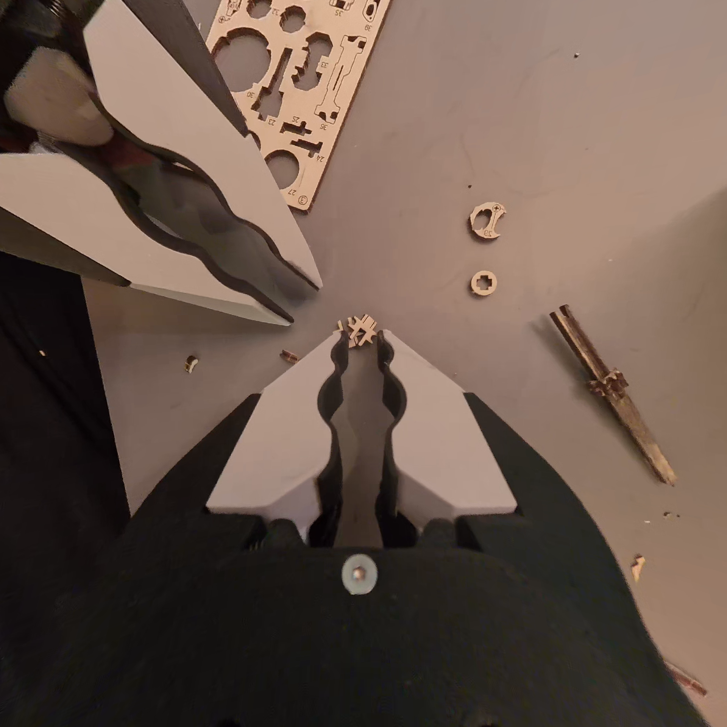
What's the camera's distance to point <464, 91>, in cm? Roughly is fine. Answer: 15 cm
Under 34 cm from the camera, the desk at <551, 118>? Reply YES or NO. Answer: YES
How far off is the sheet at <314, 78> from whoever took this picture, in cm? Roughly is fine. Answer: 16 cm
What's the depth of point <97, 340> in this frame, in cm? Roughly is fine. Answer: 18 cm
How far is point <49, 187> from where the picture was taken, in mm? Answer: 92 mm
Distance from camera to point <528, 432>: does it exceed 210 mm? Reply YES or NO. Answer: NO
